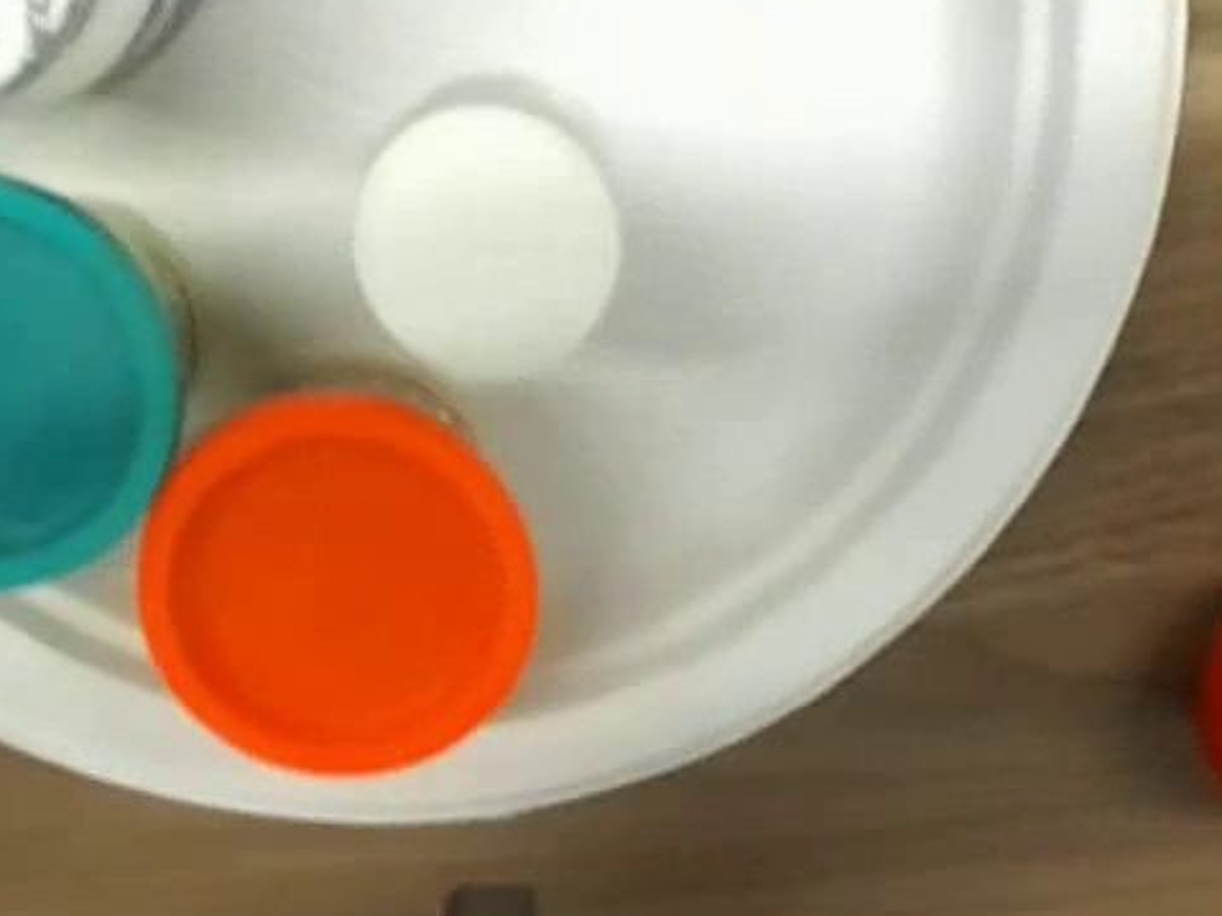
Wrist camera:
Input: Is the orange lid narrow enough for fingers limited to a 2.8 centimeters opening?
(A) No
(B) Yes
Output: (A) No
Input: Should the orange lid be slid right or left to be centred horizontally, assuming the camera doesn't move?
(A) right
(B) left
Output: (A) right
